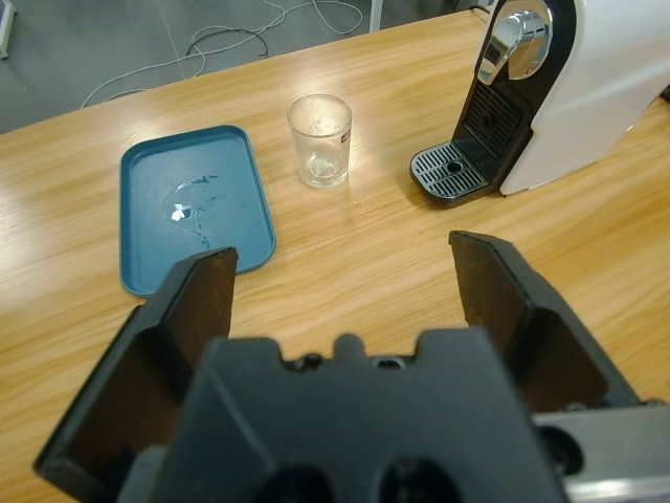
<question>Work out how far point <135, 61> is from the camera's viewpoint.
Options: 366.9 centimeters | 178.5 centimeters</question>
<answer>178.5 centimeters</answer>
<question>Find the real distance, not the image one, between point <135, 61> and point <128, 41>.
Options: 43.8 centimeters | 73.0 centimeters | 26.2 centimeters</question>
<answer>26.2 centimeters</answer>
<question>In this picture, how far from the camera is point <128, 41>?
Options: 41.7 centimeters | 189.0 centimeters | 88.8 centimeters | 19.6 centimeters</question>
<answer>189.0 centimeters</answer>
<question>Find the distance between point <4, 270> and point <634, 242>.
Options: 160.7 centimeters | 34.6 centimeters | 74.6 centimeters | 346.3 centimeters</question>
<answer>74.6 centimeters</answer>
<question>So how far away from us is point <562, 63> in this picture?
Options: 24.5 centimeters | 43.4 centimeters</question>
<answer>24.5 centimeters</answer>
